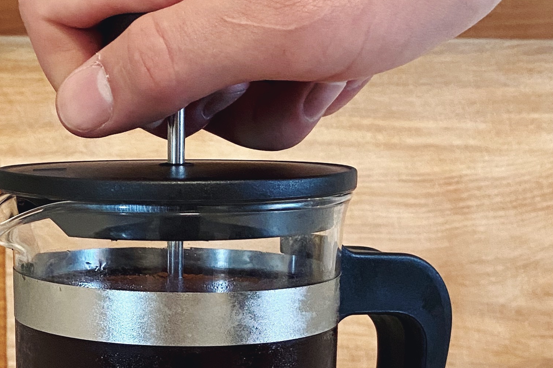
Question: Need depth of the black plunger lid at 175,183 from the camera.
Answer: Depth: 448mm.

